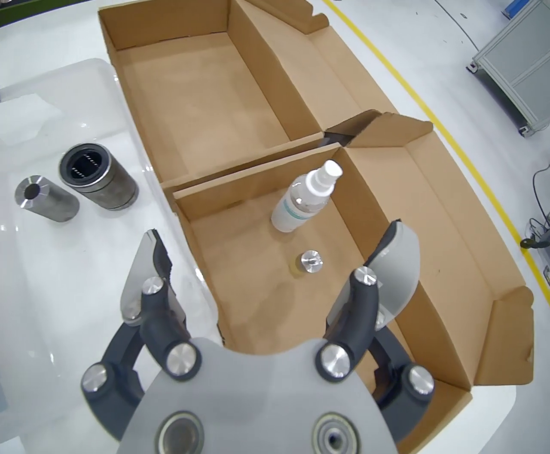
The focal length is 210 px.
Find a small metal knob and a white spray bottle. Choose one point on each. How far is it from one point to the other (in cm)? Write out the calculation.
Small metal knob: at (311, 261), depth ≈ 22.7 cm
White spray bottle: at (304, 202), depth ≈ 19.2 cm
Offset across the image ≈ 6.4 cm
Depth offset = 22.7 − 19.2 = 3.5 cm
Total distance = √(offset across the image² + depth offset²) = √(6.4² + 3.5²) = 7.3 cm
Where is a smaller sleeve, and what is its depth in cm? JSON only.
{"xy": [44, 198], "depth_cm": 19.9}
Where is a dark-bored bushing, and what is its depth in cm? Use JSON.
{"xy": [98, 174], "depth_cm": 19.6}
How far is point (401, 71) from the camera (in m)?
1.56
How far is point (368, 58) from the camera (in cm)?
149.8
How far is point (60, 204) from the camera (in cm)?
22.0
